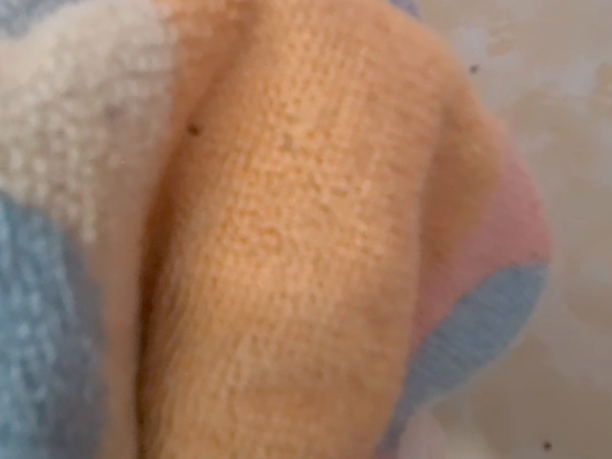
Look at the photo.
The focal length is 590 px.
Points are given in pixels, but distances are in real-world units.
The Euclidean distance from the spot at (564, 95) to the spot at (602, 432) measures 7 centimetres.
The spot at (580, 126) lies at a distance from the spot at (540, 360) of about 5 centimetres.
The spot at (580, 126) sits 15 centimetres from the camera.
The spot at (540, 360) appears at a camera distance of 15 centimetres.
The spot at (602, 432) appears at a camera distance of 14 centimetres.
